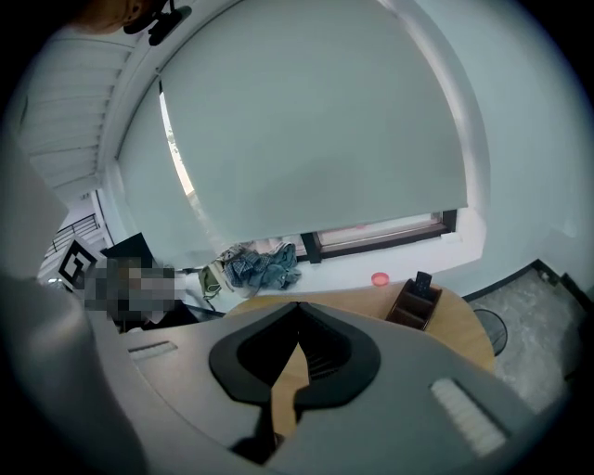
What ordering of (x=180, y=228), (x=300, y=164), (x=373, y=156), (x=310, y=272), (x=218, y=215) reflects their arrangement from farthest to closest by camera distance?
(x=180, y=228)
(x=218, y=215)
(x=310, y=272)
(x=300, y=164)
(x=373, y=156)

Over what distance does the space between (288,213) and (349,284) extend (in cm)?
49.7

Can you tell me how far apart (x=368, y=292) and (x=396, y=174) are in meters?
0.53

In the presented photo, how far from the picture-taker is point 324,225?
0.74m

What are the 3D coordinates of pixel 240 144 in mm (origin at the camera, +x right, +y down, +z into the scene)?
(-332, -509, 677)

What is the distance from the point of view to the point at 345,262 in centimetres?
82.3

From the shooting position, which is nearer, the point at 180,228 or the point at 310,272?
the point at 310,272

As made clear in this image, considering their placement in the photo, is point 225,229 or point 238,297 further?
point 225,229

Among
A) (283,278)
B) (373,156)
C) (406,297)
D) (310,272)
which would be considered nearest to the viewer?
(406,297)

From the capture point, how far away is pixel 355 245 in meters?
0.87

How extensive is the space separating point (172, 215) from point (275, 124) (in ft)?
4.52

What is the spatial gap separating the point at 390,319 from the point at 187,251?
66.83 inches

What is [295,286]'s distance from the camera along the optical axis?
769 mm

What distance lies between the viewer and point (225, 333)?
0.06 meters

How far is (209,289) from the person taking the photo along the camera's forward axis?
2.954ft

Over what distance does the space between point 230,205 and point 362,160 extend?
820 millimetres

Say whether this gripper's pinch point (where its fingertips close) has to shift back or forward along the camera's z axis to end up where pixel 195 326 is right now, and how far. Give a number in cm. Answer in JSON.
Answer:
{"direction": "back", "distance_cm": 4.6}

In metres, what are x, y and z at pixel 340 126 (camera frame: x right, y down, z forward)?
(0.181, -0.482, 0.523)

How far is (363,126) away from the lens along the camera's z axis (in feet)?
1.62

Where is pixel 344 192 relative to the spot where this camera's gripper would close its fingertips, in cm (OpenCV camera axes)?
(22.4, -25.4, 53.4)

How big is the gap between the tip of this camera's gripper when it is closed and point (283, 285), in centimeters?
73.8

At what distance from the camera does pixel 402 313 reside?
28.8 cm

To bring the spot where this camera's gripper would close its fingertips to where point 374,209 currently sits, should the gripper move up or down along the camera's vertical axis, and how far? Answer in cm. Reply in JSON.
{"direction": "up", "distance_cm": 17.5}

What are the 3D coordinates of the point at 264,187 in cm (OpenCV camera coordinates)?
(-20.1, -26.2, 75.4)

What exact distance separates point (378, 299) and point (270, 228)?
680 mm

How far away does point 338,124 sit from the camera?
0.52 m

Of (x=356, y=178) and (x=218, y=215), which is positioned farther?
(x=218, y=215)
